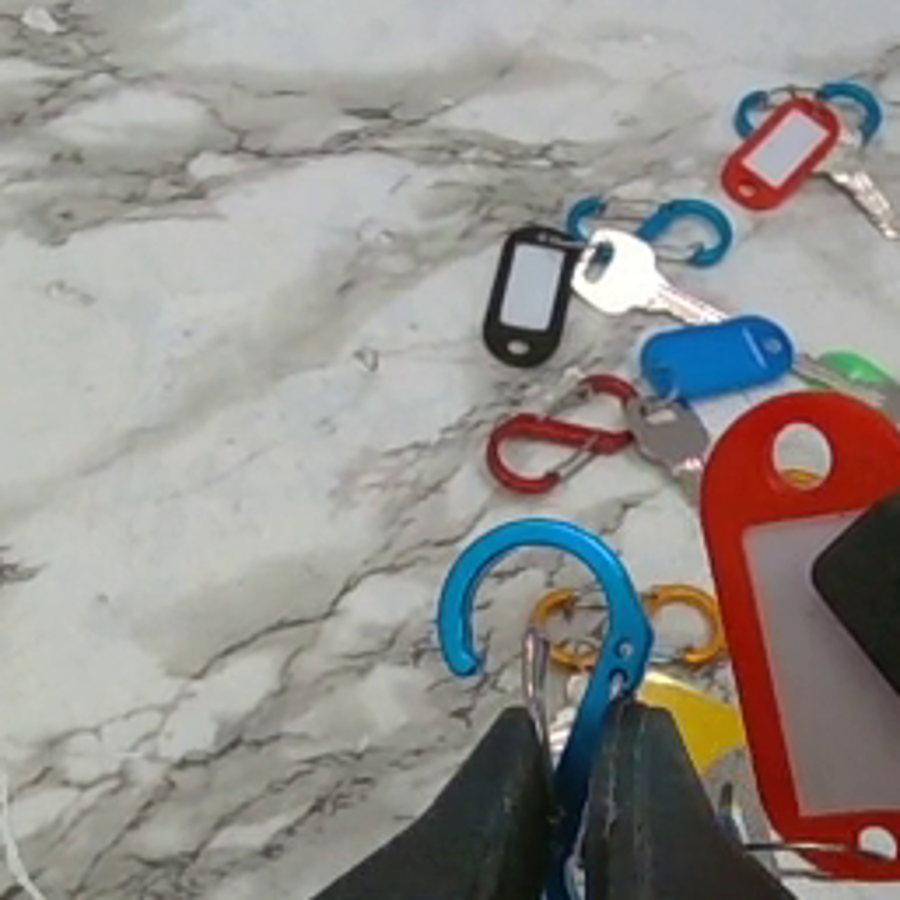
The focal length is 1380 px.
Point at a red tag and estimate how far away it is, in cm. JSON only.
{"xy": [852, 768], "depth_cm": 13.6}
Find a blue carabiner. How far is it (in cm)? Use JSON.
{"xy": [859, 96], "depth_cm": 46.5}
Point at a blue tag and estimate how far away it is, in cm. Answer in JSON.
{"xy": [705, 358], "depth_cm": 39.3}
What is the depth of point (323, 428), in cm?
36.0
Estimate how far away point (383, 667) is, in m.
0.332
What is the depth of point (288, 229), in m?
0.389
